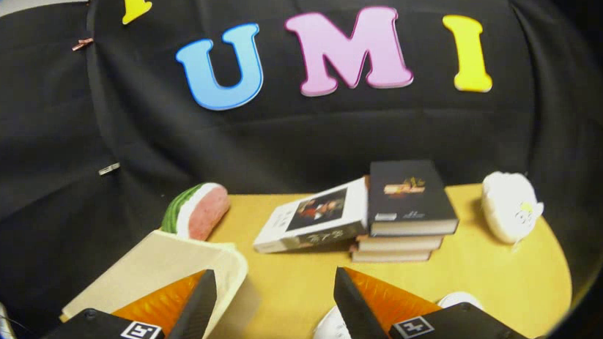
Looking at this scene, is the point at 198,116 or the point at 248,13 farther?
the point at 198,116

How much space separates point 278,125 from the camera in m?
0.826

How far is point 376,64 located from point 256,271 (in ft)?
2.509

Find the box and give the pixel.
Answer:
(168, 268)

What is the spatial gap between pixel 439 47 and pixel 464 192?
1.815 ft

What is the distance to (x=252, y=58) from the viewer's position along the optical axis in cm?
73.1

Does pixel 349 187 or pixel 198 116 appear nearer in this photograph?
pixel 349 187

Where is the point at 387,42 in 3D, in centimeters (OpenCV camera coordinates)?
(29.1, -47.5, 64.7)

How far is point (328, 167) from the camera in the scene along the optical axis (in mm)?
859

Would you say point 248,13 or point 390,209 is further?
point 248,13

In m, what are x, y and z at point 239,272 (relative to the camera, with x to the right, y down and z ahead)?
(-0.080, 0.159, 0.287)

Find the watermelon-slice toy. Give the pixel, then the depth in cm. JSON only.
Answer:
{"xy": [198, 209], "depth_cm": 60.8}

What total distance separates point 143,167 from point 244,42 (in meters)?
0.793

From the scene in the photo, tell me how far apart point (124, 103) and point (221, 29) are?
59.5cm

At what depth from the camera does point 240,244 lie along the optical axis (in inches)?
23.47

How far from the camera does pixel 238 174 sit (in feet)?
3.030

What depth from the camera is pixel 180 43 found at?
2.383ft

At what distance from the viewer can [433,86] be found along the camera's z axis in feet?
2.232

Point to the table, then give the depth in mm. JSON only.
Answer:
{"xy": [286, 282], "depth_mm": 450}

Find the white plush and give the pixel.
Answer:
[509,206]

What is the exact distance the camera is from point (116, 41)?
724 mm
